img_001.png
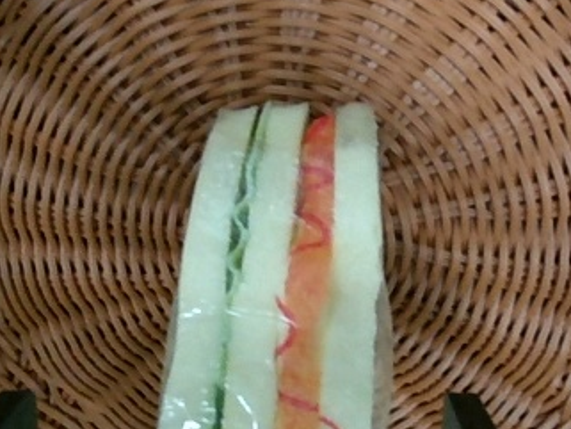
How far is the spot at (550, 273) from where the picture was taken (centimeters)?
21.6 centimetres.
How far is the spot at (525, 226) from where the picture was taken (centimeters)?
21.3 centimetres.
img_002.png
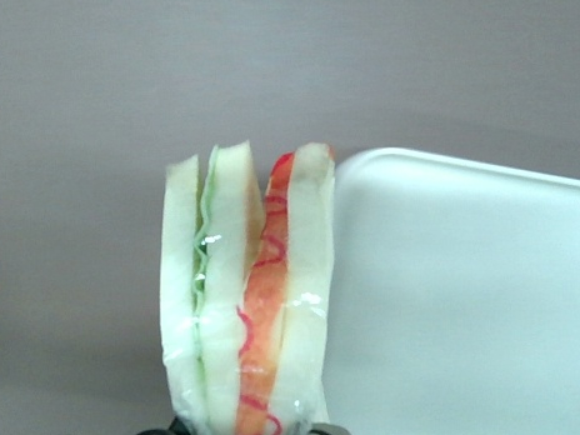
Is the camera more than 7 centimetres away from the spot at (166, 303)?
Yes.
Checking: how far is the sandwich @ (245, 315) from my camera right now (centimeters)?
12.5 centimetres.
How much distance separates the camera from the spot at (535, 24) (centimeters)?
25.1 centimetres.
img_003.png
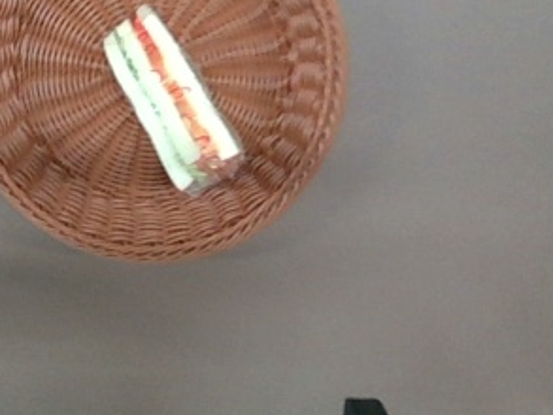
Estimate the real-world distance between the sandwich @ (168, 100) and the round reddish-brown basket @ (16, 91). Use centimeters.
14.4 centimetres.
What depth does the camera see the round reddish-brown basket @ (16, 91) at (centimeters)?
56.2 centimetres.
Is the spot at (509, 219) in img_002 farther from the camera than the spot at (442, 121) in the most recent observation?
No.
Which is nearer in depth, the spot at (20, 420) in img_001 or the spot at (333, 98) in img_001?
The spot at (20, 420) in img_001.
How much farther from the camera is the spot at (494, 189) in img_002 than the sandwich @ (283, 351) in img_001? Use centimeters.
9.9 centimetres.
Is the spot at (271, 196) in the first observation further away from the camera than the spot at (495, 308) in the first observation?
No.
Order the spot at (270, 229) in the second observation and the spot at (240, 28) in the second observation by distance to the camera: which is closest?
The spot at (270, 229) in the second observation.
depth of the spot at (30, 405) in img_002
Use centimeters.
29.3 centimetres.
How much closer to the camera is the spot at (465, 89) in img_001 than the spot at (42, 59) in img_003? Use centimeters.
35.9 centimetres.
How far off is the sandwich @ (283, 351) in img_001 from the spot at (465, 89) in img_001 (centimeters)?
9.5 centimetres.
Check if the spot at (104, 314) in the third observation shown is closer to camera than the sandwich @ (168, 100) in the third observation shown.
No.
